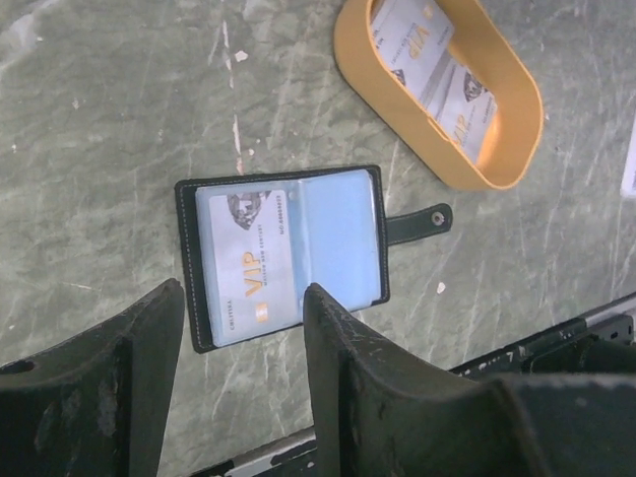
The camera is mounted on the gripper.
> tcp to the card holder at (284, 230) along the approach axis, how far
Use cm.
Around 10.1 cm to go.
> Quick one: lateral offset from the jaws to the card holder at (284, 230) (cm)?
2.1 cm right, approximately.
